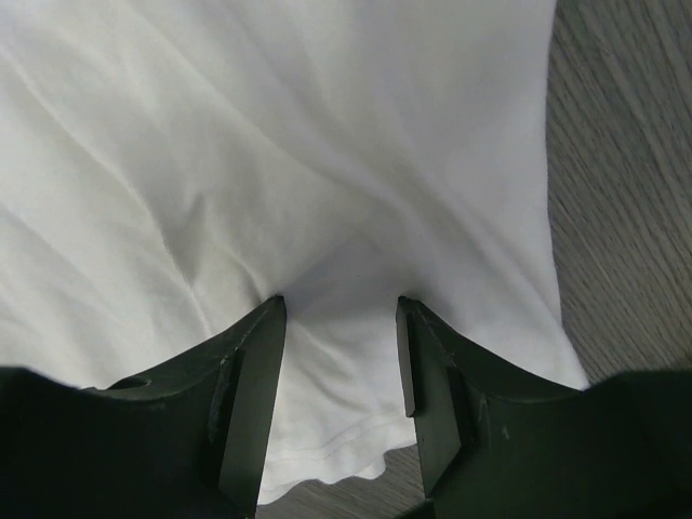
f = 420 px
From the camera's viewpoint, the farther of the spot at pixel (26, 340) and the spot at pixel (349, 134) is the spot at pixel (26, 340).
From the camera's viewpoint, the farther of the spot at pixel (511, 95) and the spot at pixel (164, 269) is the spot at pixel (164, 269).
From the camera's viewpoint, the farther of the spot at pixel (524, 391) and the spot at pixel (374, 492) is the spot at pixel (374, 492).
Measured point to point, the spot at pixel (164, 269) and the spot at pixel (524, 391) are 12 centimeters apart.
